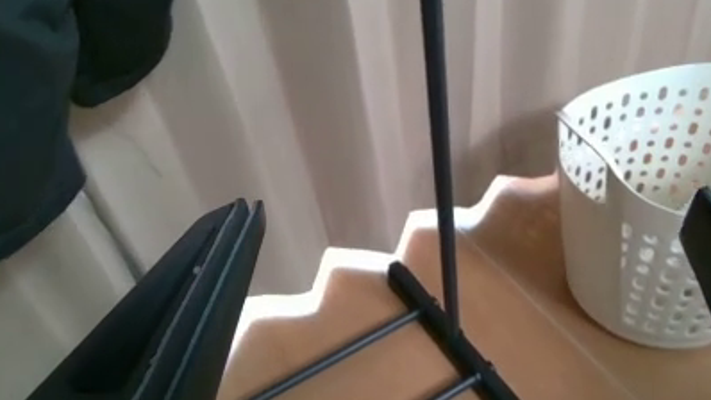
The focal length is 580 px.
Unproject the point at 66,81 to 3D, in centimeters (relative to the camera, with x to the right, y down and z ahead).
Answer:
(-18.3, -7.5, 40.7)

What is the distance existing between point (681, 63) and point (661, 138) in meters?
0.346

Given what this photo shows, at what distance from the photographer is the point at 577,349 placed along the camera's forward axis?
3.014ft

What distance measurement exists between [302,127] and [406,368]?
1.391 feet

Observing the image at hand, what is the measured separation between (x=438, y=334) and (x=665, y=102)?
21.90 inches

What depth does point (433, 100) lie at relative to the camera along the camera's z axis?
0.649 metres

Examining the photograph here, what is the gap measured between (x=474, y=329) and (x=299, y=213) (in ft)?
1.176

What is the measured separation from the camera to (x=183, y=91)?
79.7 centimetres

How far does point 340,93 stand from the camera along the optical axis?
0.884 meters

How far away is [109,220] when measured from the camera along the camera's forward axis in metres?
0.801

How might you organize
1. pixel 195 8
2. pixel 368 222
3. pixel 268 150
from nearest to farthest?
1. pixel 195 8
2. pixel 268 150
3. pixel 368 222

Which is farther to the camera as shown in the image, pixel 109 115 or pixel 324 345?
pixel 324 345

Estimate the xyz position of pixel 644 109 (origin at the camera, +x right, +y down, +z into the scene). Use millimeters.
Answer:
(496, -157, 965)

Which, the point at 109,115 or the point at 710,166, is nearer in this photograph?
the point at 109,115

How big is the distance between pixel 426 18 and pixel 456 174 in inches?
21.80

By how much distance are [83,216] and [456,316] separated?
21.23 inches

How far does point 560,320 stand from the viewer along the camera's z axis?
0.968 m

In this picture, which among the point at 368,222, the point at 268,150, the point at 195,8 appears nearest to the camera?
the point at 195,8

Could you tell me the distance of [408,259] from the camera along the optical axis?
3.709 ft

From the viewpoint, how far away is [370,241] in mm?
1091

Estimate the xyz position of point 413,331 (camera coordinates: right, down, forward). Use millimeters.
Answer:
(102, 228, 1003)

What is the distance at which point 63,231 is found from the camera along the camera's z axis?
2.524 ft

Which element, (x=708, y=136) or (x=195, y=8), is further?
(x=708, y=136)
